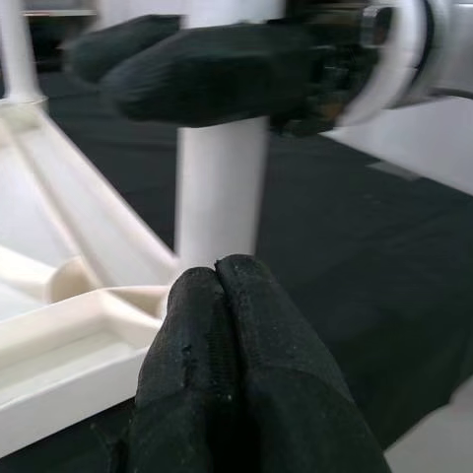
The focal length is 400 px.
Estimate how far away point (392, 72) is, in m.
0.157
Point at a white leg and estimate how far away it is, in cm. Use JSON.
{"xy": [10, 24], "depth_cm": 50.1}
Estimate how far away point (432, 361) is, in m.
0.244
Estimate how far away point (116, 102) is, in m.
0.120
